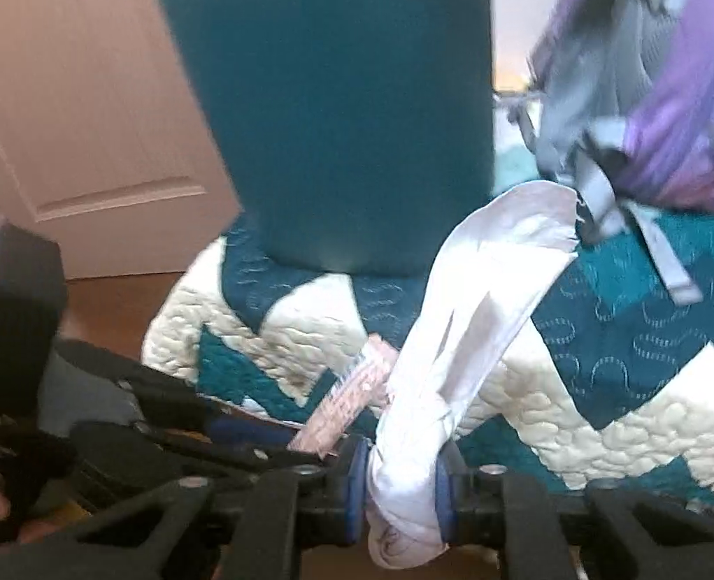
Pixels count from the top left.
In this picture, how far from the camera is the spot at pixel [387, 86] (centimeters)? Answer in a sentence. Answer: The picture puts the spot at pixel [387, 86] at a depth of 29.4cm.
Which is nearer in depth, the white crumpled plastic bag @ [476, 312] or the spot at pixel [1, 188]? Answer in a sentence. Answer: In the comparison between the white crumpled plastic bag @ [476, 312] and the spot at pixel [1, 188], the closer to the camera is the white crumpled plastic bag @ [476, 312].
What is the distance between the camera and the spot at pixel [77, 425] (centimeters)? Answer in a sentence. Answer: Judging by eye, the spot at pixel [77, 425] is 16.5cm from the camera.
